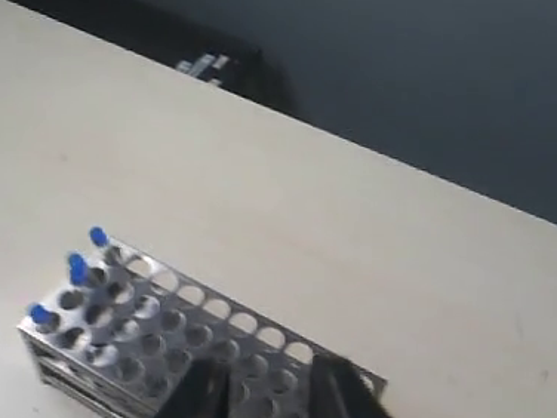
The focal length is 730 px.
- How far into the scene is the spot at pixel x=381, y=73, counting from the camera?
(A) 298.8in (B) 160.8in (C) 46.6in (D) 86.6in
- (C)
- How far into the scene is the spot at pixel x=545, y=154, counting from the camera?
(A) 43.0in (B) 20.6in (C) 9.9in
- (A)
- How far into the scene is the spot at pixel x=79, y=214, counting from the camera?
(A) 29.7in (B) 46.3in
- (A)
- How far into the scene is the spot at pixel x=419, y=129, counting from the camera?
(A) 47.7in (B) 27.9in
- (A)
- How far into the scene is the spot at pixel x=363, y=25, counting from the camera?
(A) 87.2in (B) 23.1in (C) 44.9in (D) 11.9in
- (C)
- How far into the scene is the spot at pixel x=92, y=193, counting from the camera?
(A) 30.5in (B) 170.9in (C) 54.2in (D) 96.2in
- (A)
